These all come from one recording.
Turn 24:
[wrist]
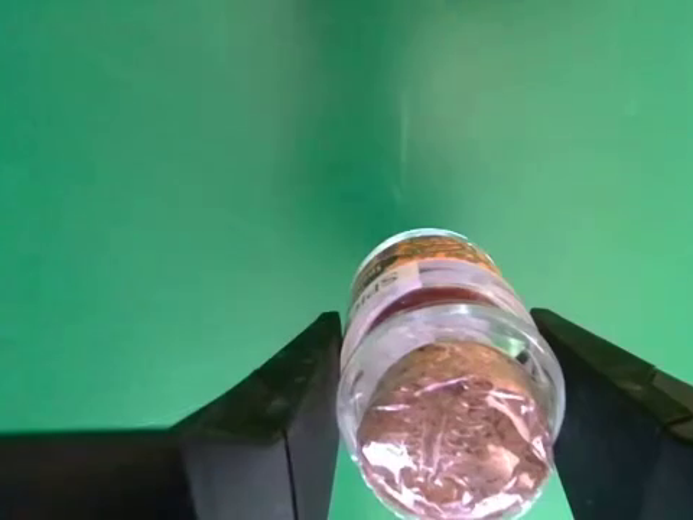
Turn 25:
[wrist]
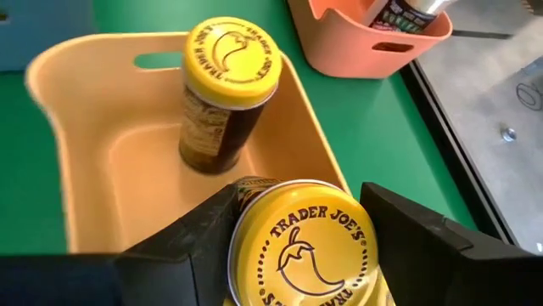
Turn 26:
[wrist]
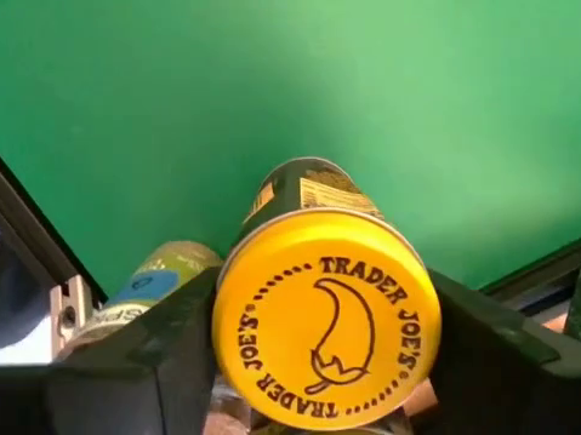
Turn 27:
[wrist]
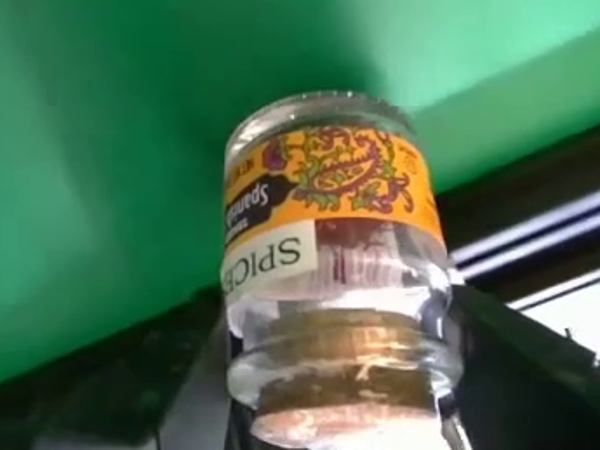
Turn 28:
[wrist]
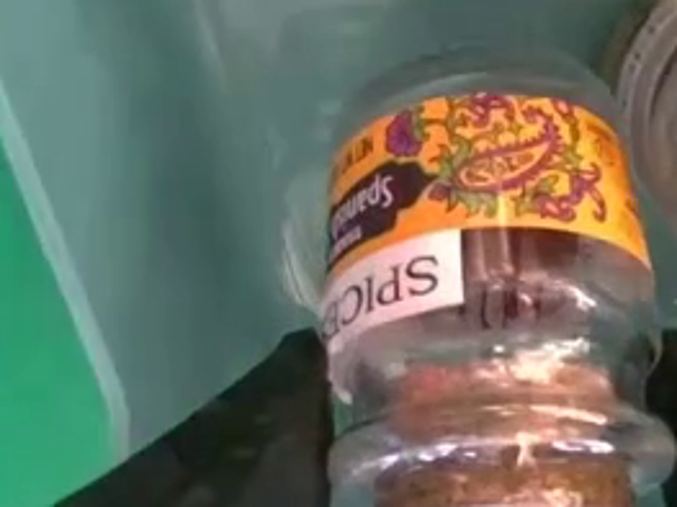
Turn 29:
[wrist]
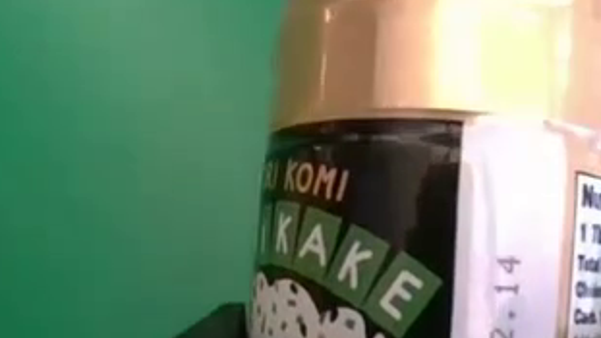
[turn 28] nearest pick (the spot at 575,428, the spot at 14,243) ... the spot at 575,428
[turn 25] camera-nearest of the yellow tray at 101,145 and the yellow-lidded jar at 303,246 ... the yellow-lidded jar
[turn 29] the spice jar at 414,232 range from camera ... 8.5 centimeters
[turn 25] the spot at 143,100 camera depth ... 20.7 centimeters
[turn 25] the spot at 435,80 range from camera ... 180.2 centimeters
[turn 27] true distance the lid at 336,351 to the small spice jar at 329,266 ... 1.3 centimeters
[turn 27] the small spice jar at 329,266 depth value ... 9.0 centimeters
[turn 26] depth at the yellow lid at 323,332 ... 7.7 centimeters
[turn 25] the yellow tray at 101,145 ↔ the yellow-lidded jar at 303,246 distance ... 17.2 centimeters
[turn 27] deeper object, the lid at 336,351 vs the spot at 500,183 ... the spot at 500,183
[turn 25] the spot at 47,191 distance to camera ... 18.3 centimeters
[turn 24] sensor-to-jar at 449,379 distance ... 7.4 centimeters
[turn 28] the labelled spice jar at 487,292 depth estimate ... 8.5 centimeters
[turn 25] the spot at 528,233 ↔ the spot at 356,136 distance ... 179.6 centimeters
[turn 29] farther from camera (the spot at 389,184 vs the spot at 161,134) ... the spot at 161,134
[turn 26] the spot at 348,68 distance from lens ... 16.8 centimeters
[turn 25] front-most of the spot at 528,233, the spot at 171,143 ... the spot at 171,143
